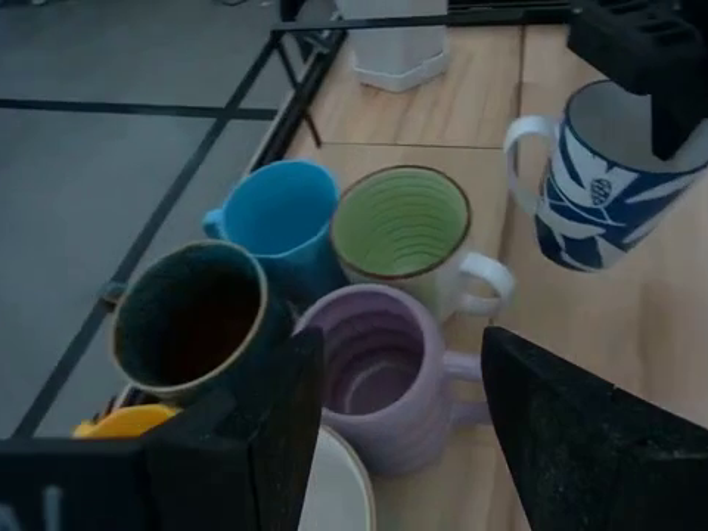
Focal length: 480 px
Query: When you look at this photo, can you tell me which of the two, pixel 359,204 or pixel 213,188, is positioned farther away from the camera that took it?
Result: pixel 213,188
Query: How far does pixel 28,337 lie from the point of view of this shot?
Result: 172.6 centimetres
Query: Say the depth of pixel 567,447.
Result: 7.0 centimetres
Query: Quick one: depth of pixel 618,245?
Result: 29.6 centimetres
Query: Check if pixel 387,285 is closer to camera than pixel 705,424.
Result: yes
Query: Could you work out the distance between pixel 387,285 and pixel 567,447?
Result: 20.4 centimetres
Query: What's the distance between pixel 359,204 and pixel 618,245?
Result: 16.7 centimetres
